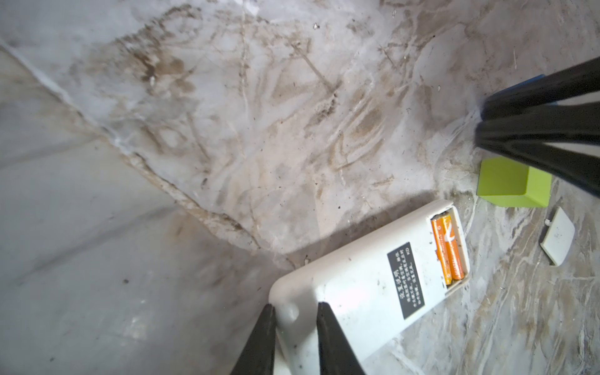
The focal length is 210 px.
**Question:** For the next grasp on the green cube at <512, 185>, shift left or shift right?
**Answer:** right

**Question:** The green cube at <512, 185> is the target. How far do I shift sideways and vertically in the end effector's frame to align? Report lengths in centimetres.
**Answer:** right: 15.7 / up: 2.7

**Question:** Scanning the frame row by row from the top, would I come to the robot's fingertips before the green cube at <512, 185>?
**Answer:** no

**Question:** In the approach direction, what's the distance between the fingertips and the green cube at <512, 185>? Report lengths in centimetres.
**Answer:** 7.5

